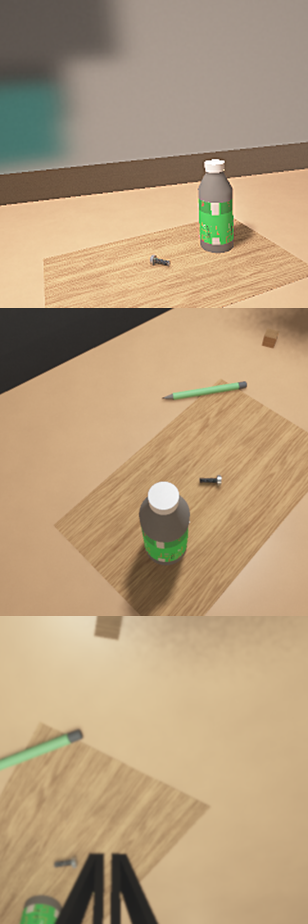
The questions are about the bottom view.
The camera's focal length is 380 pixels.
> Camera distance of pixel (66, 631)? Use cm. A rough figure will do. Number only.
33
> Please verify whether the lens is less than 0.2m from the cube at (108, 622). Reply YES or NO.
NO.
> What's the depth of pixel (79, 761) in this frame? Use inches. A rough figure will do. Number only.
16
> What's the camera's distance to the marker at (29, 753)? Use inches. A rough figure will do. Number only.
15
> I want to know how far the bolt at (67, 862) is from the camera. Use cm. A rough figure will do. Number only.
49
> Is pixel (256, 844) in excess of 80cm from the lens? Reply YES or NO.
NO.
